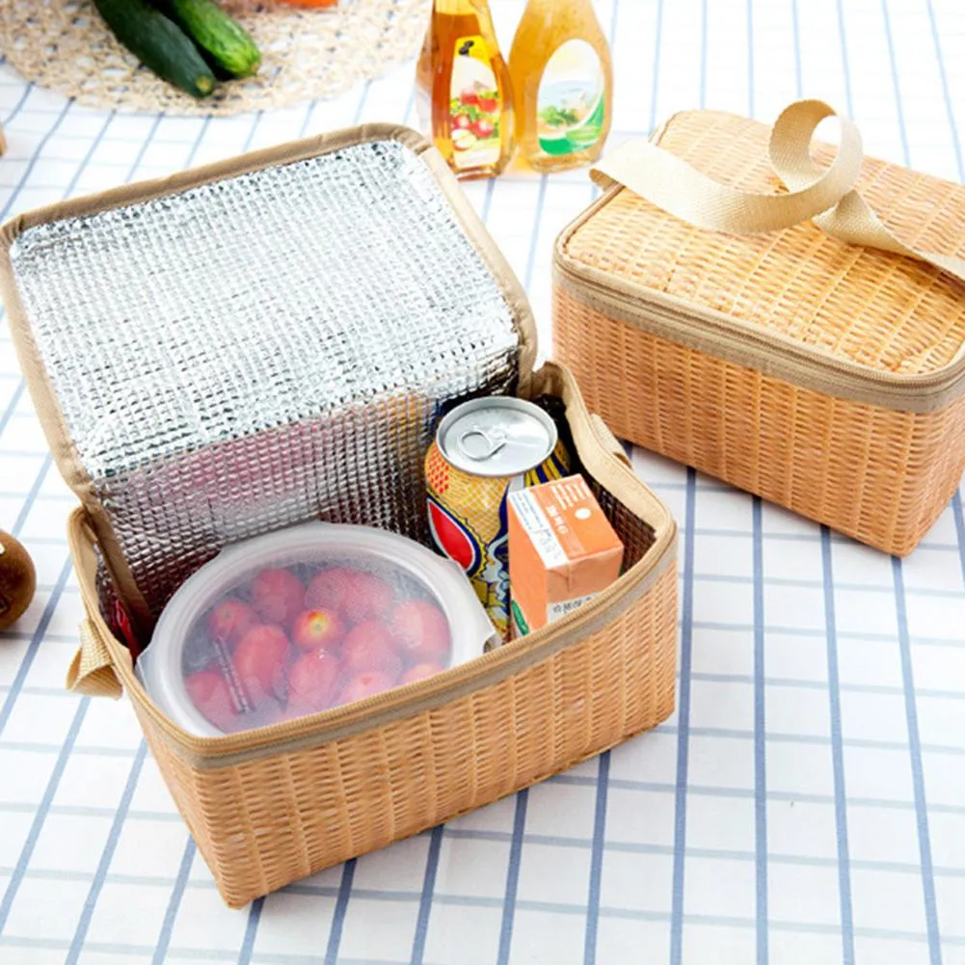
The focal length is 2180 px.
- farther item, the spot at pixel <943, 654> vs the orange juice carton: The spot at pixel <943, 654>
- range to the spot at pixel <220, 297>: 1.012 m
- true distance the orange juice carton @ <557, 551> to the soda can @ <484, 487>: 0.065 m
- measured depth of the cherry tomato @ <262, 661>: 0.957 m
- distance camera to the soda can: 0.963 m
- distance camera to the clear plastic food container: 0.973 m
